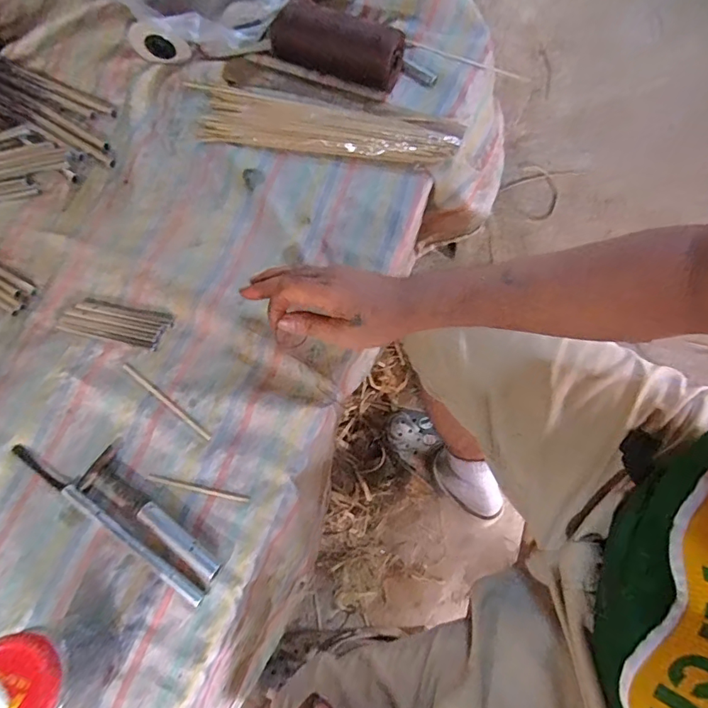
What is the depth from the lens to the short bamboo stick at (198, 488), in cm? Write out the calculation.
Edge pixels: (147, 477), (249, 501)
True size across the view ≈ 9.9 cm
Size in pixels = √((249 − 147)² + (501 − 477)²) = 105 px
Focal length ≈ 480 px
Depth = focal length × true size ÷ size in pixels = 480 × 9.9 ÷ 105 = 45.3 cm
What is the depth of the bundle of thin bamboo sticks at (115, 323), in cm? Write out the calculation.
Edge pixels: (63, 312), (165, 332)
True size across the view ≈ 11.0 cm
Size in pixels = √((165 − 63)² + (332 − 312)²) = 104 px
Depth = focal length × true size ÷ size in pixels = 480 × 11.0 ÷ 104 = 50.8 cm
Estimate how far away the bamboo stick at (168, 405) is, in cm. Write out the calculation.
Edge pixels: (123, 363), (210, 439)
True size across the view ≈ 11.6 cm
Size in pixels = √((210 − 123)² + (439 − 363)²) = 116 px
Depth = focal length × true size ÷ size in pixels = 480 × 11.6 ÷ 116 = 48.0 cm
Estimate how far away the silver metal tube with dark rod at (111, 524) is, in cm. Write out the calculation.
Edge pixels: (17, 444), (201, 602)
True size across the view ≈ 22.3 cm
Size in pixels = √((201 − 17)² + (602 − 444)²) = 243 px
Depth = focal length × true size ÷ size in pixels = 480 × 22.3 ÷ 243 = 44.0 cm
